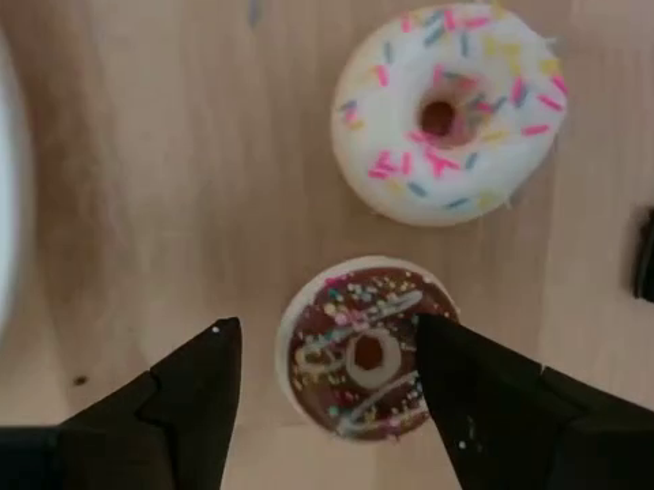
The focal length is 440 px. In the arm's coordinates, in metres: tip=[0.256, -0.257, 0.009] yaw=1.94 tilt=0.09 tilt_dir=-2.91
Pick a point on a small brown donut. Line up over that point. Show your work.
Small brown donut: at (367, 357)
Going straight down, the gripper lands at: (325, 326)
Error right in the image ≈ 0.010 m
Error up in the image ≈ -0.007 m
Image right, in the arm's axes = (cos(yaw), sin(yaw)) = (cos(1.94), sin(1.94)) = (-0.361, 0.933)
Image up, in the arm's axes = (-sin(yaw), cos(yaw)) = (-0.933, -0.361)
Move = error right × image right + error up × image up = 0.010 × (-0.361, 0.933) + (-0.007) × (-0.933, -0.361) = (0.003, 0.012) m
New position = tip + move = (0.256, -0.257) + (0.003, 0.012) = (0.259, -0.245) m
Length of the move = √(0.003² + 0.012²) = 0.012 m
Already lined up (within 0.02 m)? 0.012 < 0.02, so yes
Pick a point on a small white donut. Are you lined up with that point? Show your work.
Small white donut: at (443, 116)
Going straight down, the gripper lands at: (325, 326)
Error right in the image ≈ 0.028 m
Error up in the image ≈ 0.050 m
Image right, in the arm's axes = (cos(yaw), sin(yaw)) = (cos(1.94), sin(1.94)) = (-0.361, 0.933)
Image up, in the arm's axes = (-sin(yaw), cos(yaw)) = (-0.933, -0.361)
Move = error right × image right + error up × image up = 0.028 × (-0.361, 0.933) + 0.050 × (-0.933, -0.361) = (-0.057, 0.008) m
New position = tip + move = (0.256, -0.257) + (-0.057, 0.008) = (0.199, -0.249) m
Length of the move = √((-0.057)² + 0.008²) = 0.058 m
Lined up (within 0.02 m)? 0.058 ≥ 0.02, so no
